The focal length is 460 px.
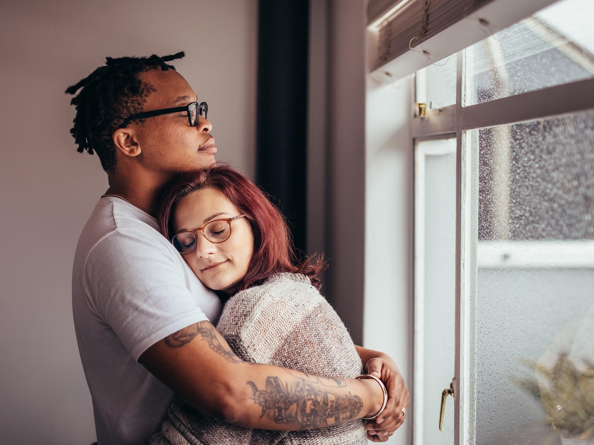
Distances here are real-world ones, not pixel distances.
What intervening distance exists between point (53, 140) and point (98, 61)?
458mm

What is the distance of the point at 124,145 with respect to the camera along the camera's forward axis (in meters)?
1.43

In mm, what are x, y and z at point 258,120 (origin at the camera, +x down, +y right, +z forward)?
(-547, -206, 2473)

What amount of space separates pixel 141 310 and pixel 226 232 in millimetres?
406

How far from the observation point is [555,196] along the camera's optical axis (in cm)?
105

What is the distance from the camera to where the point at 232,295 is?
1257mm

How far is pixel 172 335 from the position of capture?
99cm

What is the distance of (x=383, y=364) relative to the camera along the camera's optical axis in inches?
51.8

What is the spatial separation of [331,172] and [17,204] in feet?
5.06

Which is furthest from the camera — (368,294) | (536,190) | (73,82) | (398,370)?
(73,82)

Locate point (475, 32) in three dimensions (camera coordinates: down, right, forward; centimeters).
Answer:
(-48, 45, 118)

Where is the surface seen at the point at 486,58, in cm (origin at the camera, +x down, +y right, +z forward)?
(-46, 53, 131)

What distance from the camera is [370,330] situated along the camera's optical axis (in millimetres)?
1848

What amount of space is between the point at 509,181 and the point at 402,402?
674mm

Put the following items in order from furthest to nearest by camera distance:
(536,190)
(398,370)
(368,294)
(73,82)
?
1. (73,82)
2. (368,294)
3. (398,370)
4. (536,190)

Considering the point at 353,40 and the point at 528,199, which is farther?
the point at 353,40

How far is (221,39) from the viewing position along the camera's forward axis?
247 cm

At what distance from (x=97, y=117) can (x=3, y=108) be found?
1.11 m

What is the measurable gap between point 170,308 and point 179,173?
0.60 metres

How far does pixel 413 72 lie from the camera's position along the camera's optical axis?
5.63ft

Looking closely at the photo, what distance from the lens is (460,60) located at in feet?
4.59

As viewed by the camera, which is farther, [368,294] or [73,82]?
[73,82]

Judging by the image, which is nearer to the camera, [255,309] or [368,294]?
[255,309]
